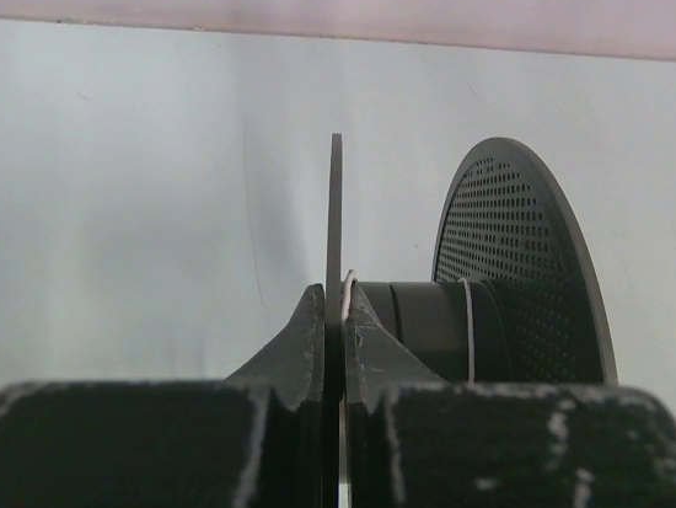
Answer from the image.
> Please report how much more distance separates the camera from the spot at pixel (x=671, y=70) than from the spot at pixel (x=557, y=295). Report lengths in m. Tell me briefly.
Approximately 0.472m.
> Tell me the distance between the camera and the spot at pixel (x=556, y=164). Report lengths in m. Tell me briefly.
Close to 0.532m.
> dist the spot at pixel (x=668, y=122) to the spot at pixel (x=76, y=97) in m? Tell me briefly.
About 0.669m apart.
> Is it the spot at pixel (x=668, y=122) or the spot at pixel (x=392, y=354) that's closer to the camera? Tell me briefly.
The spot at pixel (x=392, y=354), it seems.
